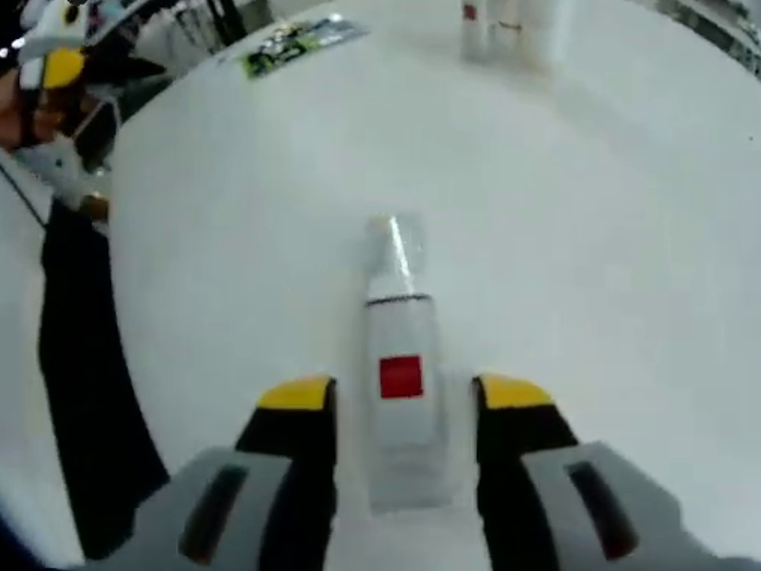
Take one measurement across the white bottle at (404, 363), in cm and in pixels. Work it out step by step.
Physical size ≈ 2.5 cm
Edge pixels: (365, 366), (439, 361)
Size in the image = √((439 - 365)² + (366 - 361)²) = 74 px
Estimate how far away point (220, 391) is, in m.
0.128
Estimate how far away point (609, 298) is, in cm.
13.5
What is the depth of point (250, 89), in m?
0.286
